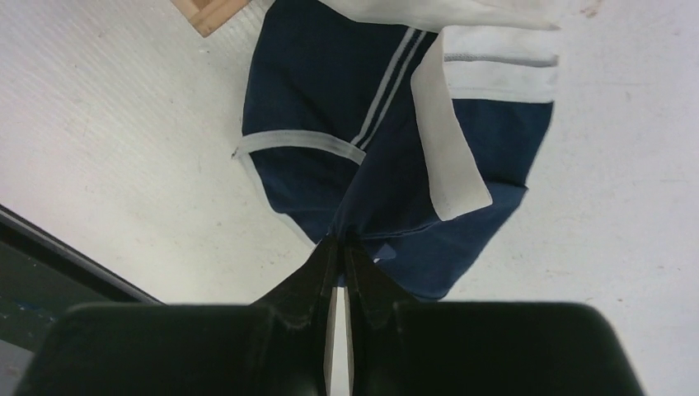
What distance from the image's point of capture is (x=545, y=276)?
289mm

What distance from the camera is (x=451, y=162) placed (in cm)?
14.5

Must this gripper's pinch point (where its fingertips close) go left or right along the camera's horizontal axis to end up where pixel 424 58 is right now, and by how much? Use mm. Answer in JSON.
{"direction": "right", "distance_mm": 38}

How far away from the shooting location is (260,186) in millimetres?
222

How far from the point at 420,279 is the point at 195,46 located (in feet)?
0.60

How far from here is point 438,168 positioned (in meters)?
0.15

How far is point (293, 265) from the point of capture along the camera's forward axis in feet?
0.90

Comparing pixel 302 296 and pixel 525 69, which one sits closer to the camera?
pixel 302 296

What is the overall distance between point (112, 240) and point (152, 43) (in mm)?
153

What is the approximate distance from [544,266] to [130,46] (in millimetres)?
309

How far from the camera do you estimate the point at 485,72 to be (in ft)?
0.56

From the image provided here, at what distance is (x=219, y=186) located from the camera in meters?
0.22

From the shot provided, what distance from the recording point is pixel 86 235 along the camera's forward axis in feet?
0.82

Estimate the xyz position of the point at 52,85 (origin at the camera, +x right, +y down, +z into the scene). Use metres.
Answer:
(-0.149, -0.057, 0.179)

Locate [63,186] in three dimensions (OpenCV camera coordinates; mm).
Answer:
(-176, -7, 220)

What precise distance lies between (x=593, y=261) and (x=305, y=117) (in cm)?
25.3

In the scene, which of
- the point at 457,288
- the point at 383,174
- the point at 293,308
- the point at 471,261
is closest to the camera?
the point at 293,308

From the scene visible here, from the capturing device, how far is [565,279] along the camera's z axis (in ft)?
0.96

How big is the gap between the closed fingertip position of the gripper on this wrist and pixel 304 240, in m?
0.11

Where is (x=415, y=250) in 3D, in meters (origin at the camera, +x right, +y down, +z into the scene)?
(0.042, 0.032, 0.215)

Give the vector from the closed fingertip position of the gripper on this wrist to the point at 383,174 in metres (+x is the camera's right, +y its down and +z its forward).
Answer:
(0.019, -0.028, 0.003)

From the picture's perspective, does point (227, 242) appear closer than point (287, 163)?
No

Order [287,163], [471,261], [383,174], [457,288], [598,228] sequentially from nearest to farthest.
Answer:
[383,174] < [287,163] < [471,261] < [598,228] < [457,288]

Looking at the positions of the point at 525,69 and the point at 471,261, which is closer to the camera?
the point at 525,69

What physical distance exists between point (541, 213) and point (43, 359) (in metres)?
0.27

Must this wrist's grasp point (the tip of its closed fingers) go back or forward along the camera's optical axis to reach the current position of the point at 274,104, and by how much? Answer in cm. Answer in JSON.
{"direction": "forward", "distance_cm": 3.0}

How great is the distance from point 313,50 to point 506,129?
10.9cm
